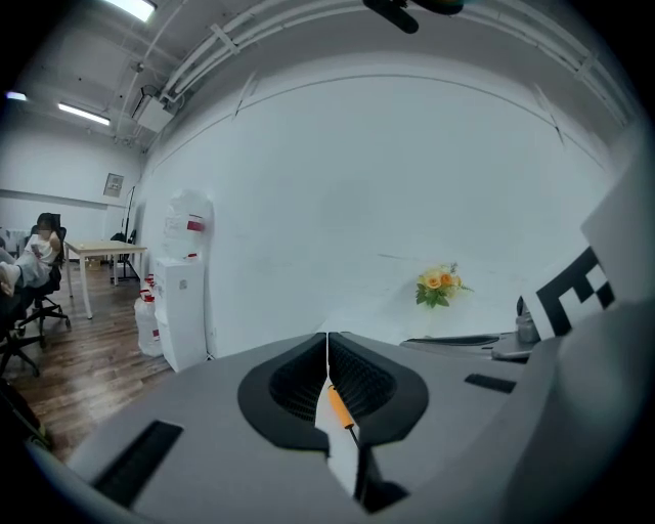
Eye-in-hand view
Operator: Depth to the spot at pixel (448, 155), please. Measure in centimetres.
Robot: Looks like 47.3 centimetres.
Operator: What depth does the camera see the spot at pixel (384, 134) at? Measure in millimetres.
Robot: I'd say 559 millimetres.
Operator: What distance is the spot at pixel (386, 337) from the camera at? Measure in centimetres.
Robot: 56.9 centimetres.
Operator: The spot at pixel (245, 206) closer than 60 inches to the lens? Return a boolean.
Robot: True
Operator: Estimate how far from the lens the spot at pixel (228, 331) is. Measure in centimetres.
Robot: The spot at pixel (228, 331) sits about 86.0 centimetres away.
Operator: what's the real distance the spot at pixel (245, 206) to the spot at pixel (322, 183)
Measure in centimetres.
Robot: roughly 47.7 centimetres
